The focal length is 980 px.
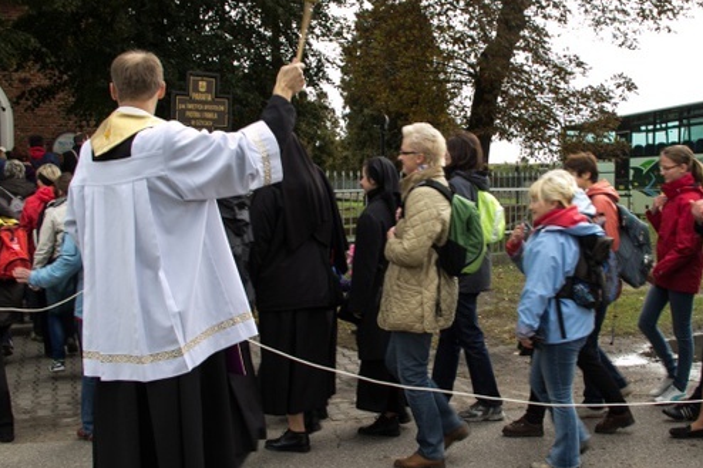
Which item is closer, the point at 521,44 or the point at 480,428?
the point at 480,428

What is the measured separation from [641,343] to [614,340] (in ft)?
0.90

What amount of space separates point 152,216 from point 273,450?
2494mm

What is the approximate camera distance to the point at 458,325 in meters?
6.42

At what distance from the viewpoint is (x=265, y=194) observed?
19.2 feet

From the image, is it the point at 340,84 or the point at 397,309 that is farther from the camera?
the point at 340,84

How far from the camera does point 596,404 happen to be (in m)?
5.91

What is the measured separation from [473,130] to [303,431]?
15626 millimetres

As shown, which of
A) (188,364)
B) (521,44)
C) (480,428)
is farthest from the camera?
(521,44)

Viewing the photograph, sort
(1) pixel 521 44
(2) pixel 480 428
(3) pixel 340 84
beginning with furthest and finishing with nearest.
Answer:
(3) pixel 340 84 → (1) pixel 521 44 → (2) pixel 480 428

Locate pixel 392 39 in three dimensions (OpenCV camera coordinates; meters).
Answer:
(0.82, -3.90, 19.73)

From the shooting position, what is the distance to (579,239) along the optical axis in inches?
206

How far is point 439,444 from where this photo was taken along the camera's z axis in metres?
5.45

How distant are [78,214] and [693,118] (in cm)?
2655

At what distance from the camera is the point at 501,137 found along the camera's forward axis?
21.1m

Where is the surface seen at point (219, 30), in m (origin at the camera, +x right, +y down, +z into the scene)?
(-2.88, -4.47, 21.91)

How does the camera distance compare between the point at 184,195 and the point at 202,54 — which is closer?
the point at 184,195

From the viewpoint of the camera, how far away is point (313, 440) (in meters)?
6.24

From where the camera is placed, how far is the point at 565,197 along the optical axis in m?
5.19

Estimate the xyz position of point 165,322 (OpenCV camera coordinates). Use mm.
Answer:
(-725, 346, 3890)

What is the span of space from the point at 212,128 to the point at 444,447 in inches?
263

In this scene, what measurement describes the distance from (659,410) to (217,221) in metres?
3.92

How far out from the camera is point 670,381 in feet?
23.2
